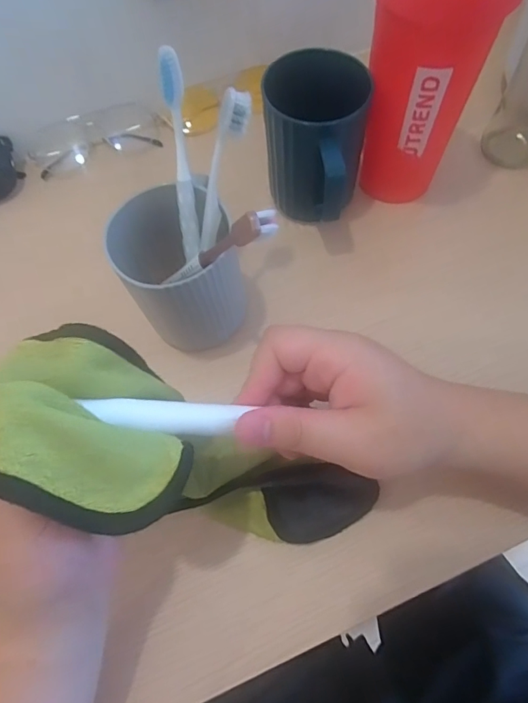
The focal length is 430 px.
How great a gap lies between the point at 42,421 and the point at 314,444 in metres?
0.118

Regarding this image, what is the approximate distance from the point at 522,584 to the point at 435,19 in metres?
0.564

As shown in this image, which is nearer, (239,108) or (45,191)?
(239,108)

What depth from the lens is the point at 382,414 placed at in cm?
20.9

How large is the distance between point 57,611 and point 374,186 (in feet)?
1.260

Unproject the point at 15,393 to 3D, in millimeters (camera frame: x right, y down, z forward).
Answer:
(-91, 15, 161)

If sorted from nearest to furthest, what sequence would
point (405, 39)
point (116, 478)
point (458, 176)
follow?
point (116, 478) → point (405, 39) → point (458, 176)

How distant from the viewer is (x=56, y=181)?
43.5cm

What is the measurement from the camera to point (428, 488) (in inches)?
11.81

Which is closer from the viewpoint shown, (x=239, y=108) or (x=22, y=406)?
(x=22, y=406)

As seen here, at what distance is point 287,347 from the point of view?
219mm

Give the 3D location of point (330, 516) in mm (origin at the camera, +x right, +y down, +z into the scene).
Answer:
(45, 112, 295)

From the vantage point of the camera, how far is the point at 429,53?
269mm

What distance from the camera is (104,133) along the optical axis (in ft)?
1.433

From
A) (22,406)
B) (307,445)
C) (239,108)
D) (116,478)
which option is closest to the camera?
(22,406)

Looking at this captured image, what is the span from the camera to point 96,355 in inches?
7.42

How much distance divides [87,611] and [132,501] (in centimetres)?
6.7

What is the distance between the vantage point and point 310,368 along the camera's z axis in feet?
0.716

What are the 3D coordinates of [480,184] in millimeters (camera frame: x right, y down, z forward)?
(204, -158, 399)

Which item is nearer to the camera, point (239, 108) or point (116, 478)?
point (116, 478)

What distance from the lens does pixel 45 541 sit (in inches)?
6.96

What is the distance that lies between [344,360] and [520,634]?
43.1 cm

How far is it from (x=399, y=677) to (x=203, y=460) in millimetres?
373
